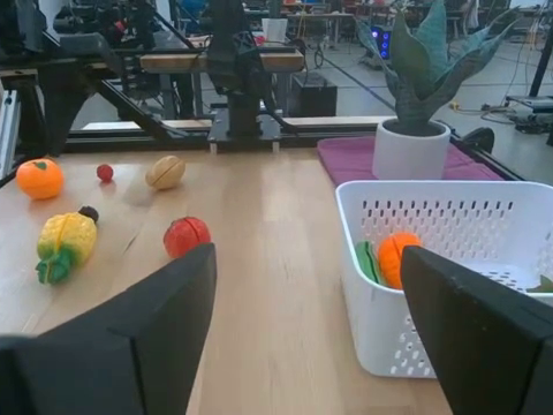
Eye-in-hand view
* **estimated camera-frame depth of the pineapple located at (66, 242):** 35.0 cm
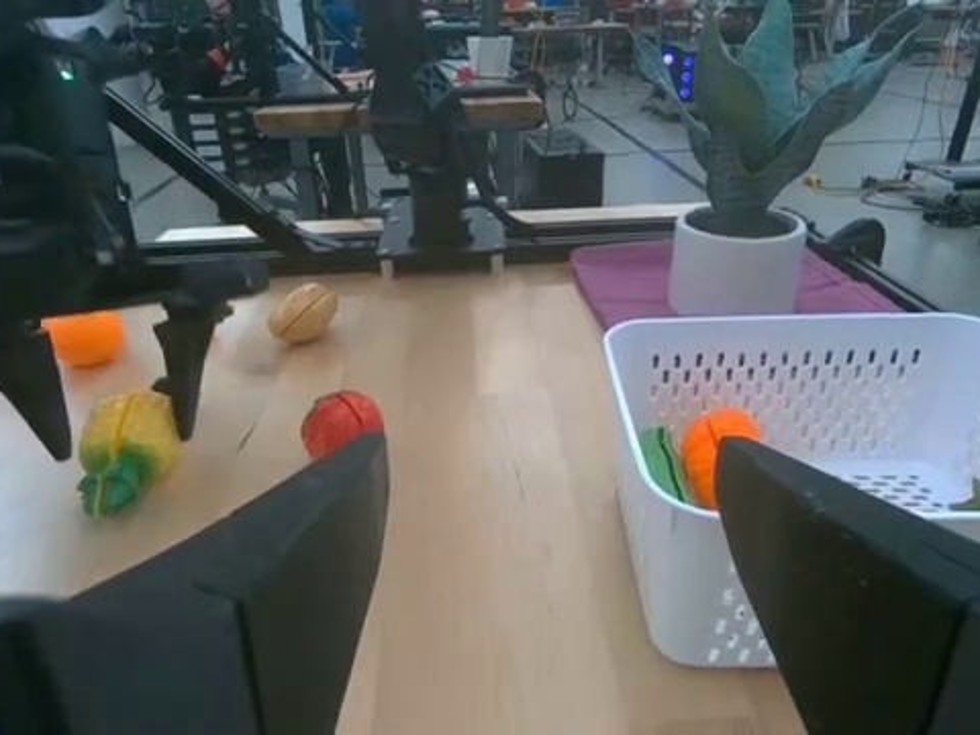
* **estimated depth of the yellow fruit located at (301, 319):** 51.0 cm
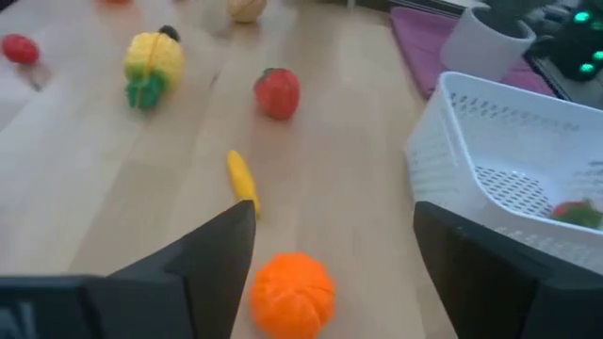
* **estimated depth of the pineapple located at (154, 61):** 26.9 cm
